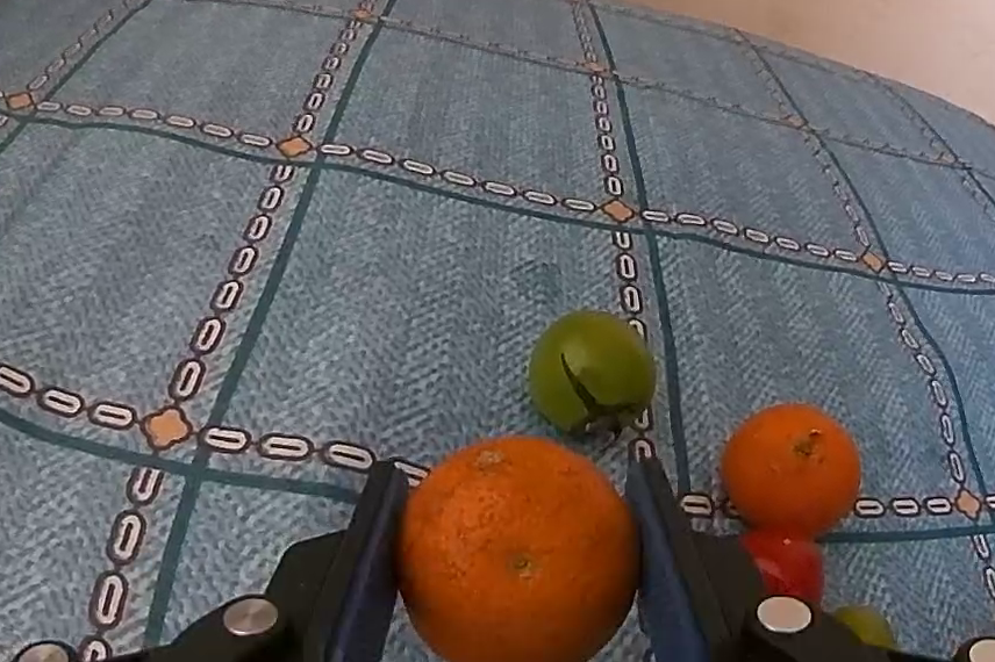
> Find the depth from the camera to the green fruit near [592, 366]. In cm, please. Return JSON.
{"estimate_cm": 18.4}
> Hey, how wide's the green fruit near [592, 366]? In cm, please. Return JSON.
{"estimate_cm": 3.4}
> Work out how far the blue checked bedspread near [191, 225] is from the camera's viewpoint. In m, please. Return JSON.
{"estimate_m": 0.215}
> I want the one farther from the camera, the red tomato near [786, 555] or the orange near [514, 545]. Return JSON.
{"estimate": "red tomato"}
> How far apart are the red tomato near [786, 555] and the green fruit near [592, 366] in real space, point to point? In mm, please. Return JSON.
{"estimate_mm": 69}
